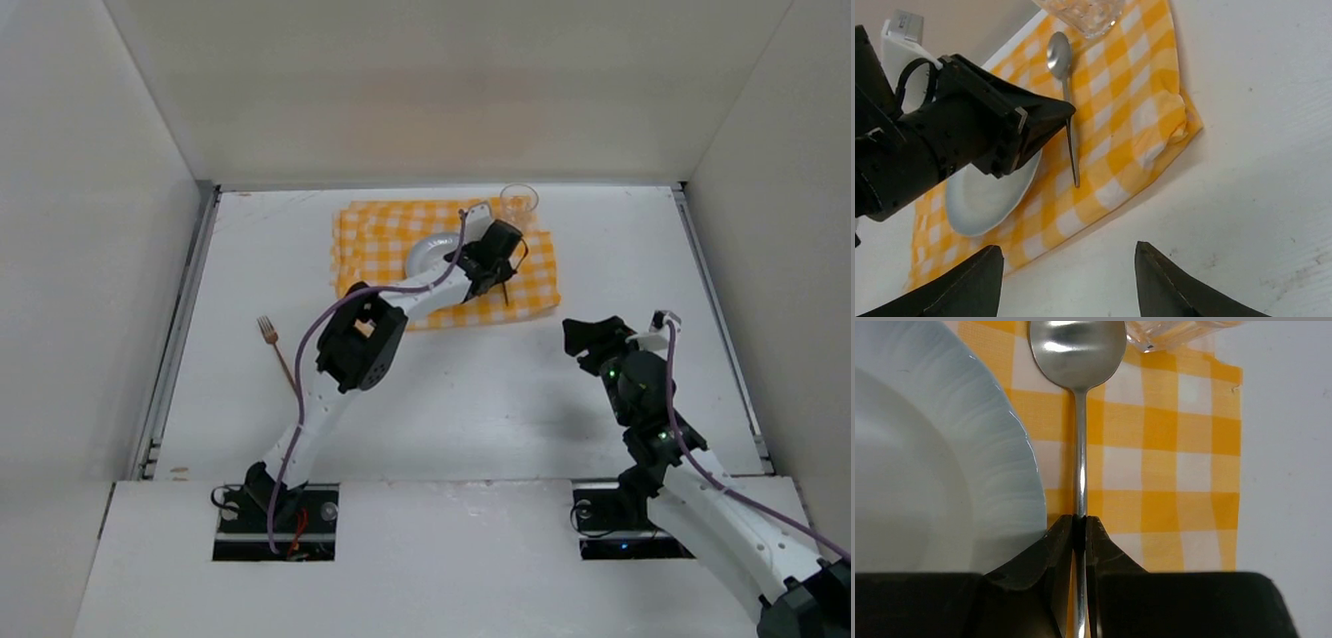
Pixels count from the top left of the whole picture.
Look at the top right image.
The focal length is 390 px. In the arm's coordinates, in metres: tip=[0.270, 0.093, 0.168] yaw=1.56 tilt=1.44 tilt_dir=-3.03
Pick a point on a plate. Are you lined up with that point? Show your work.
Plate: at (977, 200)
Spot straight below the gripper: (1232, 315)
Gap right in the picture ≈ -0.260 m
Gap up in the picture ≈ 0.171 m
Picture right, in the arm's axes = (cos(yaw), sin(yaw)) = (cos(1.56), sin(1.56)) = (0.011, 1.000)
Picture up, in the arm's axes = (-sin(yaw), cos(yaw)) = (-1.000, 0.011)
Move = gap right * picture right + gap up * picture up = -0.260 * (0.011, 1.000) + 0.171 * (-1.000, 0.011) = (-0.174, -0.258) m
Goal = tip + move = (0.270, 0.093) + (-0.174, -0.258) = (0.096, -0.165) m
Length of the move = sqrt((-0.174)^2 + (-0.258)^2) = 0.311 m
Lined up (within 0.02 m)? 0.311 >= 0.02, so no
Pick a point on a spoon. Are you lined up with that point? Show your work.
Spoon: at (1059, 55)
Spot straight below the gripper: (1232, 315)
Gap right in the picture ≈ -0.117 m
Gap up in the picture ≈ 0.299 m
Picture right, in the arm's axes = (cos(yaw), sin(yaw)) = (cos(1.56), sin(1.56)) = (0.011, 1.000)
Picture up, in the arm's axes = (-sin(yaw), cos(yaw)) = (-1.000, 0.011)
Move = gap right * picture right + gap up * picture up = -0.117 * (0.011, 1.000) + 0.299 * (-1.000, 0.011) = (-0.300, -0.114) m
Goal = tip + move = (0.270, 0.093) + (-0.300, -0.114) = (-0.030, -0.021) m
Length of the move = sqrt((-0.300)^2 + (-0.114)^2) = 0.321 m
Lined up (within 0.02 m)? 0.321 >= 0.02, so no
